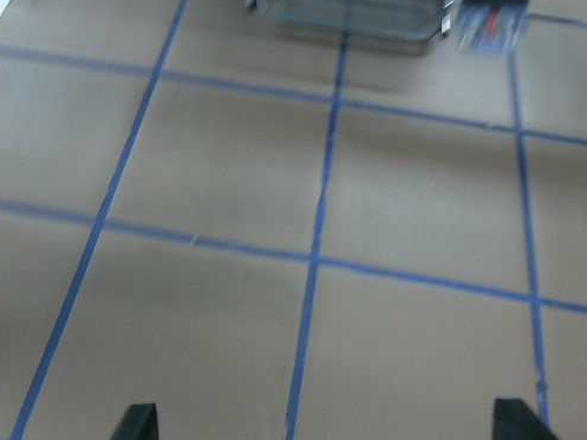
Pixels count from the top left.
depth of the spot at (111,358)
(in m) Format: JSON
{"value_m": 0.48}
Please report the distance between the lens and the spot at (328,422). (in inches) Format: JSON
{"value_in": 19}
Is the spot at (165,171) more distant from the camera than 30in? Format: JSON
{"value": false}
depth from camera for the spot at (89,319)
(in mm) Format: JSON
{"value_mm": 493}
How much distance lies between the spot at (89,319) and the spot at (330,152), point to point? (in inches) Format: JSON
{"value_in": 11}
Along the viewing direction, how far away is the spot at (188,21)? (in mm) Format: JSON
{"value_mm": 621}
